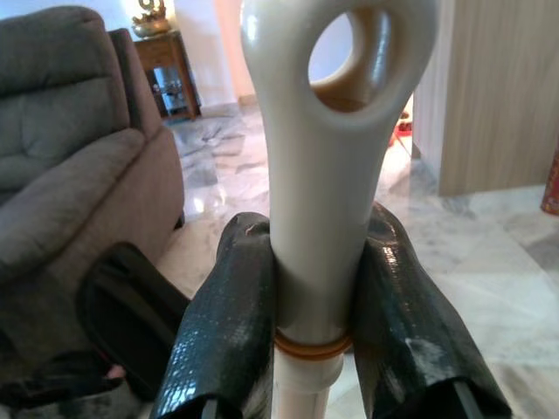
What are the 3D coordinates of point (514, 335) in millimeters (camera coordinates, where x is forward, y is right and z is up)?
(929, 603, -332)

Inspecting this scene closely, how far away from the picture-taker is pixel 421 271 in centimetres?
6.9

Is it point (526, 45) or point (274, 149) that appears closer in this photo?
point (274, 149)

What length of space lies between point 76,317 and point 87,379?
0.165m

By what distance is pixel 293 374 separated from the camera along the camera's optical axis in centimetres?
9.7

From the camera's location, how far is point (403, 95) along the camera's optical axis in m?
0.062

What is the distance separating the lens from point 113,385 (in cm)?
87.4

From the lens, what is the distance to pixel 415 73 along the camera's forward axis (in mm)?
63

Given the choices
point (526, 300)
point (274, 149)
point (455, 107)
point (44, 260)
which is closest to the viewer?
point (274, 149)

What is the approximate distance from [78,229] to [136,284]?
0.648 feet

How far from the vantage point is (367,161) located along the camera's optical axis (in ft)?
0.203

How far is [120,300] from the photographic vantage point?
2.860ft

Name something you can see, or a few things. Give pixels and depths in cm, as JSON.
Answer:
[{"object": "broom handle", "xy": [327, 175], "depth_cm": 6.1}]

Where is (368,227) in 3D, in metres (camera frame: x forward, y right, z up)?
(0.074, 0.018, -0.004)

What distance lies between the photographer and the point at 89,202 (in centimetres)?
88.3

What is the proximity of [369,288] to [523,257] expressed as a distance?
52.36 inches

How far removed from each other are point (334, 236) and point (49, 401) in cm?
105.9

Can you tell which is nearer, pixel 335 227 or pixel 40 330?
pixel 335 227
